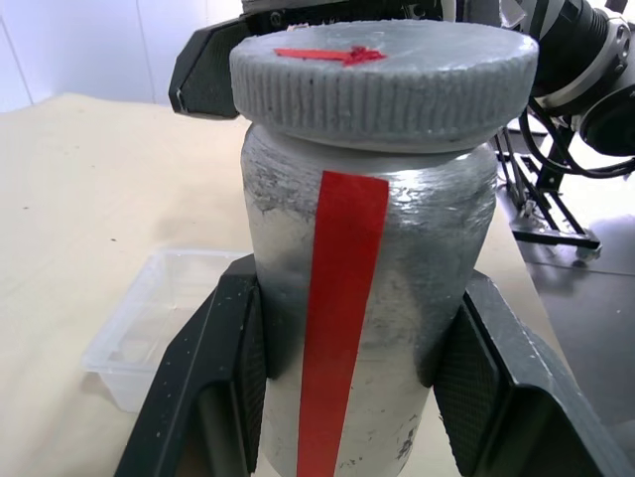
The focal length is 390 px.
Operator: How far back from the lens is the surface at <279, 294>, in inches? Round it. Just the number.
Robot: 3
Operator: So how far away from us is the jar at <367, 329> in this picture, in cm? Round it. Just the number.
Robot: 6
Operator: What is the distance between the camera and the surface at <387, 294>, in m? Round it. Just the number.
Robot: 0.06
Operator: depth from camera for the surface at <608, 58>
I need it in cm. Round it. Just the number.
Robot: 24
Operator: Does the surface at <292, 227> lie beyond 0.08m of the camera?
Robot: No
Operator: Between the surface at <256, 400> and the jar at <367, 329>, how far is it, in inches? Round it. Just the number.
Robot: 1
